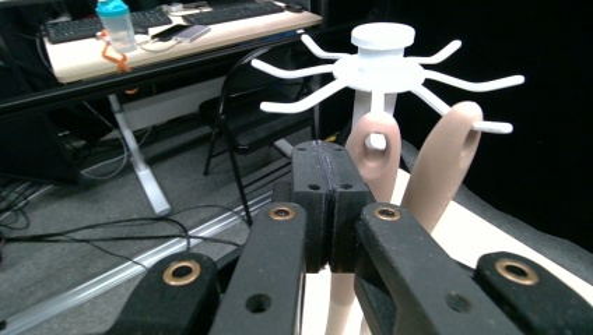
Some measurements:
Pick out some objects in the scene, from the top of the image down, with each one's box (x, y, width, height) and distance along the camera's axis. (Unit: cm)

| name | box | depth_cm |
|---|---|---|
| clear shaker bottle | [97, 0, 40, 53] | 96.2 |
| black keyboard | [42, 8, 130, 35] | 113.9 |
| smartphone | [151, 24, 39, 18] | 113.0 |
| smartphone | [173, 25, 38, 18] | 113.2 |

